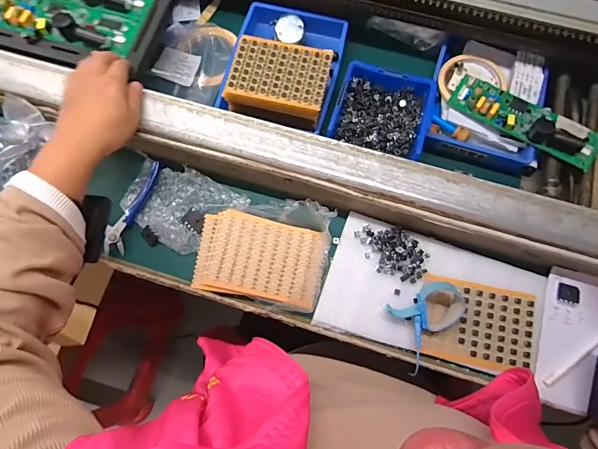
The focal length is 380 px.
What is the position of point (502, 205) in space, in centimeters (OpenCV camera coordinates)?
(21.2, -1.9, 39.5)

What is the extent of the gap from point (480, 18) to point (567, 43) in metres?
0.117

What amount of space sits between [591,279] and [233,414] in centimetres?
40.2

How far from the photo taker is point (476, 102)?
51.5cm

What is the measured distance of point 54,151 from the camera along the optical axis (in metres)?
0.346

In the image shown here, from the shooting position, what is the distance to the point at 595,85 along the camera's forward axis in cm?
54.0

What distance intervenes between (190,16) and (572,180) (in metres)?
0.625

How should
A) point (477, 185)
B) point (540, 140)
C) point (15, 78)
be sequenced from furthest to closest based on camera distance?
point (540, 140) → point (15, 78) → point (477, 185)

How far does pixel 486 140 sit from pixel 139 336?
113.1 cm

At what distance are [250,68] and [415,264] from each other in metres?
0.321

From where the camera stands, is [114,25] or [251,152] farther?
[114,25]

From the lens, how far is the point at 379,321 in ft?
1.389

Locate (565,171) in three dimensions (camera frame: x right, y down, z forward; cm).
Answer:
(35.2, -7.0, 50.4)

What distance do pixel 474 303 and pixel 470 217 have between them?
101 mm

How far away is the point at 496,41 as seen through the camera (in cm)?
52.4

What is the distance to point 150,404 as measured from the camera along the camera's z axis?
1.076 metres

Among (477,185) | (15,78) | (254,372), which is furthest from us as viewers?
(15,78)

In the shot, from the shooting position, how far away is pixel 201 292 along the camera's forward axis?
42.4 centimetres

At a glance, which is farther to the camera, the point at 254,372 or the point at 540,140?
the point at 540,140

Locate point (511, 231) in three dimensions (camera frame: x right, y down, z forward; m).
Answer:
(0.218, 0.007, 0.391)

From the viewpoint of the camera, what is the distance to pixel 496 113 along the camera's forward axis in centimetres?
51.2

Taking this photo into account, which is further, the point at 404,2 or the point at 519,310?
the point at 404,2

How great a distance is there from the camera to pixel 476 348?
0.414m
